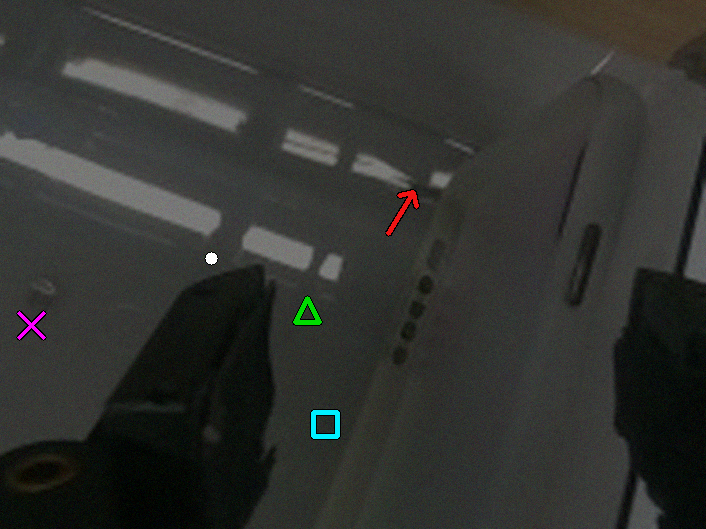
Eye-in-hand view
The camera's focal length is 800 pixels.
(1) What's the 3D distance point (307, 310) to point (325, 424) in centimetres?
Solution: 3.0
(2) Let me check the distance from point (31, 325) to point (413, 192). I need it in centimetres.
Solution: 10.5
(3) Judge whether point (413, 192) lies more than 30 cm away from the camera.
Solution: no
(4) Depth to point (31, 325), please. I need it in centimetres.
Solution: 19.8
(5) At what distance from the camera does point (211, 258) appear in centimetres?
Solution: 20.8
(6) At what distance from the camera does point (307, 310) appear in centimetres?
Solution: 20.7
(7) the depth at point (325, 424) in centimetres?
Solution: 19.9
